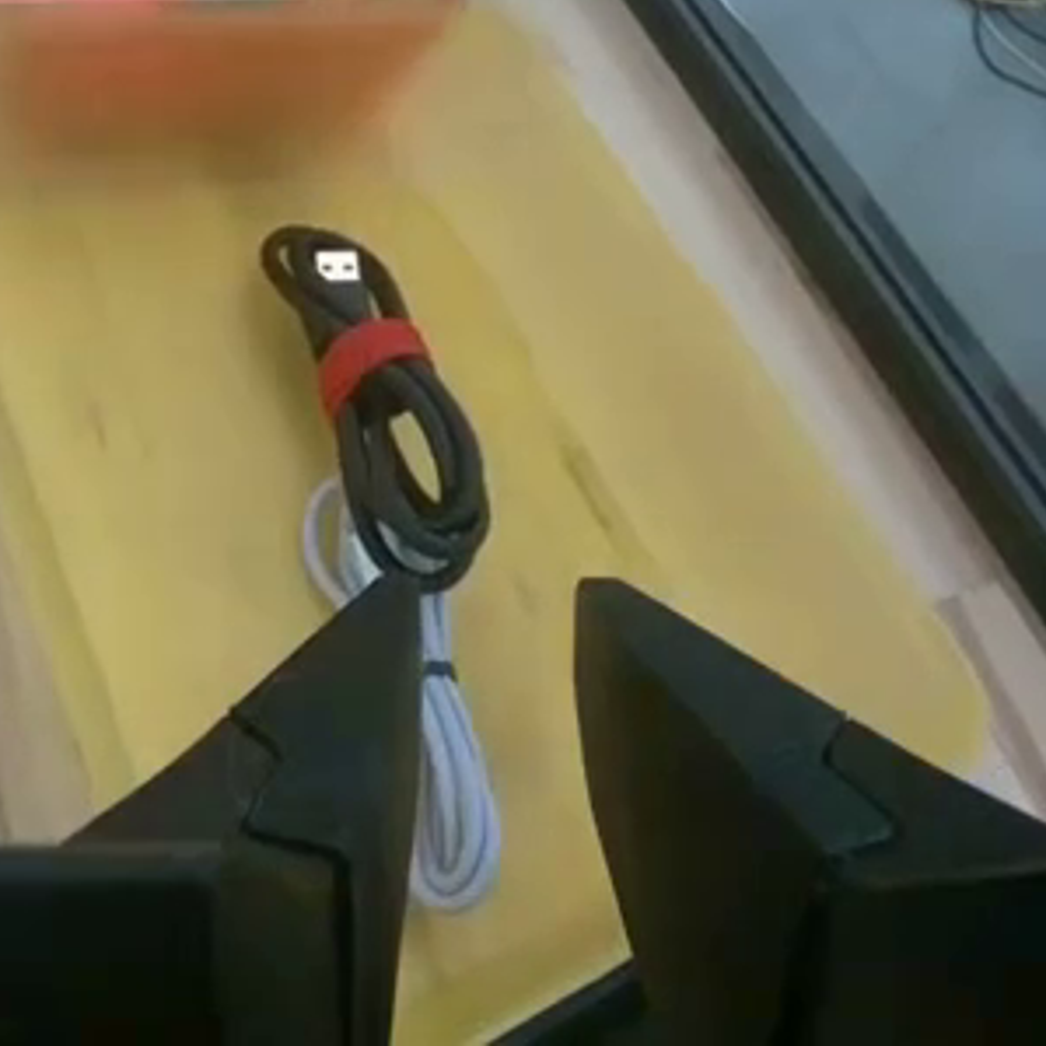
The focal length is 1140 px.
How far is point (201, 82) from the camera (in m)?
0.331
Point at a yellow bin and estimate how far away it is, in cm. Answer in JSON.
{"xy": [134, 131], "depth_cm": 33.5}
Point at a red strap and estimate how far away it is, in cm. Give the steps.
Location: (376, 344)
Endpoints: (318, 388), (415, 325)
Apparent size = sqrt((415 - 318)**2 + (388 - 325)**2) = 116 px
True size ~ 3.0 cm
Distance = focal length * true size / apparent size = 1140 * 3.0 / 116 = 29.5 cm
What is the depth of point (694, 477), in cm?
32.5
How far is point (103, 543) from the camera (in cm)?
28.2
